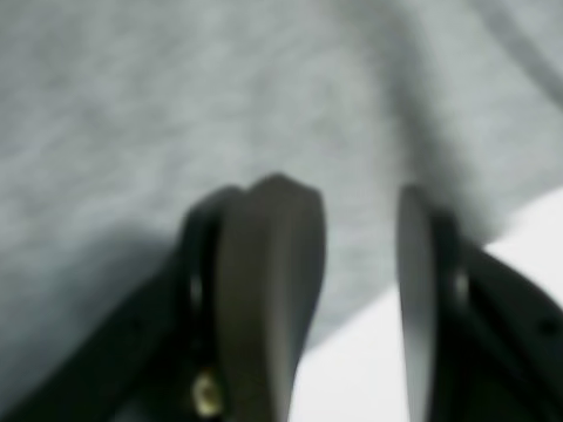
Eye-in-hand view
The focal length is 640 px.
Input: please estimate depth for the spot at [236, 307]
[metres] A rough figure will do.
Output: 0.08 m
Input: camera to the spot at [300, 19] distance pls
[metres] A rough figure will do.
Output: 0.16 m
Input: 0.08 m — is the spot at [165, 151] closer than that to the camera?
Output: no
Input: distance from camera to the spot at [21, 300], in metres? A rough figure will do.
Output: 0.14 m
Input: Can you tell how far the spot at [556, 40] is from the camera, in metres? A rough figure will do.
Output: 0.20 m
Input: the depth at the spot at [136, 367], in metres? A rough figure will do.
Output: 0.08 m
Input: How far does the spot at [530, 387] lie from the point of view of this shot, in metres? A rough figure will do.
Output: 0.07 m
